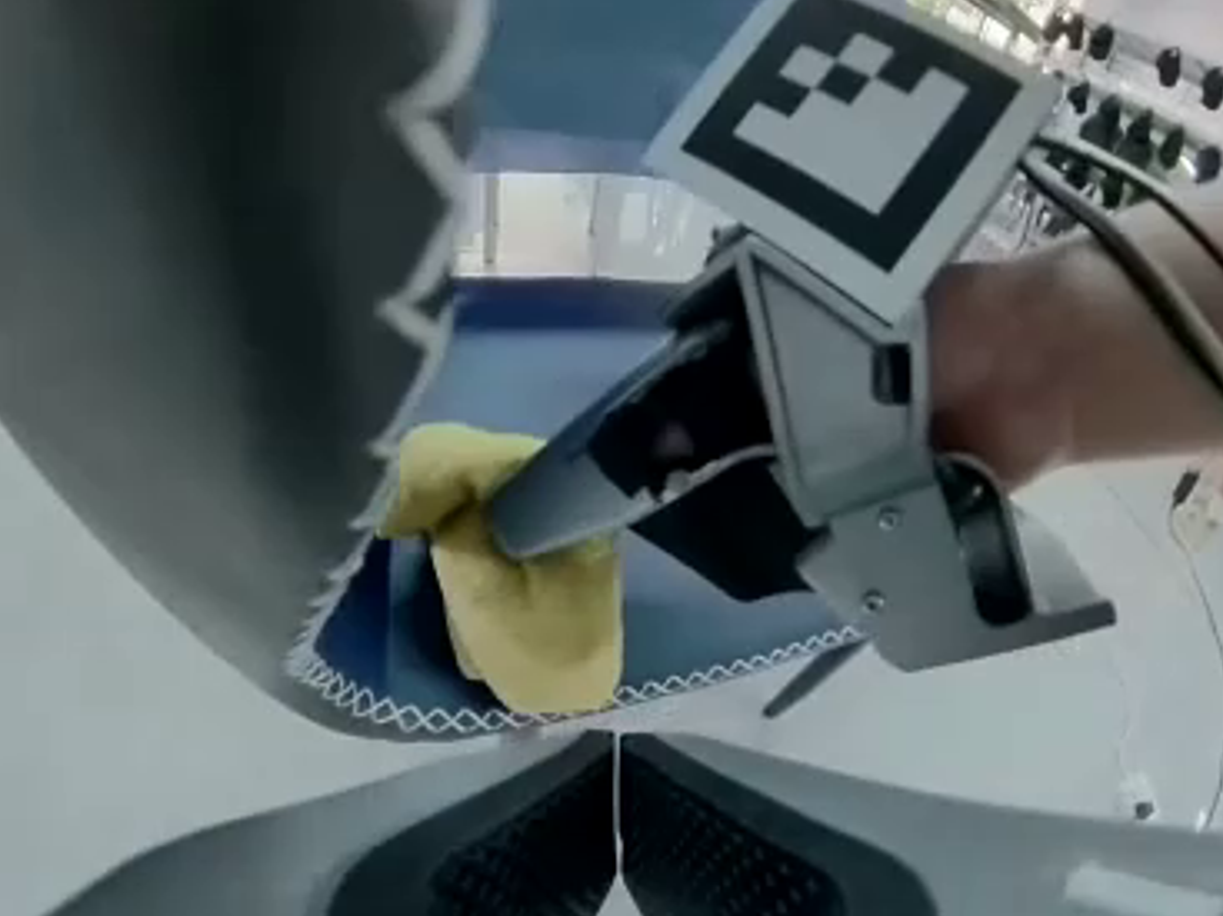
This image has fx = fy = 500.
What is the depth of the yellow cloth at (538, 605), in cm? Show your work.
Actual size ≈ 12.4 cm
Edges: (430, 427), (600, 706)
Size in the image = sqrt((600 - 430)^2 + (706 - 427)^2) = 327 px
Depth = focal length * actual size / size in the image = 500 * 12.4 / 327 = 19.0 cm
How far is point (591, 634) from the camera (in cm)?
18.3
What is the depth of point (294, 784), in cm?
48.6
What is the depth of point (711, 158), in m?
0.107
